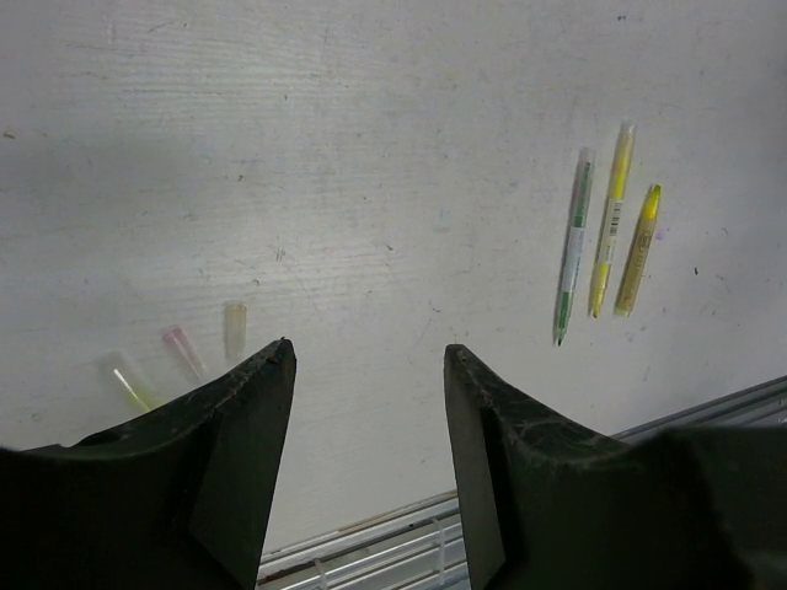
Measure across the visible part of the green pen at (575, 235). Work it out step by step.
True size ≈ 14.7 cm
Edges: (560, 344), (588, 147)
Size in the image = sqrt((588 - 560)^2 + (344 - 147)^2) = 199 px
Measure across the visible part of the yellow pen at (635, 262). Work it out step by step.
True size ≈ 10.7 cm
Edges: (621, 314), (657, 185)
Size in the image = sqrt((657 - 621)^2 + (314 - 185)^2) = 134 px
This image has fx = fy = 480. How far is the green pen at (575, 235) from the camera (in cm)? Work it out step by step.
Depth = focal length * true size / size in the image = 480 * 14.7 / 199 = 35.5 cm
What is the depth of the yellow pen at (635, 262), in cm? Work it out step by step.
Depth = focal length * true size / size in the image = 480 * 10.7 / 134 = 38.3 cm
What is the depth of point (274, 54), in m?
0.232
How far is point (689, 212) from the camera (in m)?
0.402
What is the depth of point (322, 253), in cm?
27.4
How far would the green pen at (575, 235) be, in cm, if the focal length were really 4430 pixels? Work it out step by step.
Depth = focal length * true size / size in the image = 4430 * 14.7 / 199 = 327.2 cm
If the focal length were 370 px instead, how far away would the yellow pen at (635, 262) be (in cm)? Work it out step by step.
Depth = focal length * true size / size in the image = 370 * 10.7 / 134 = 29.5 cm
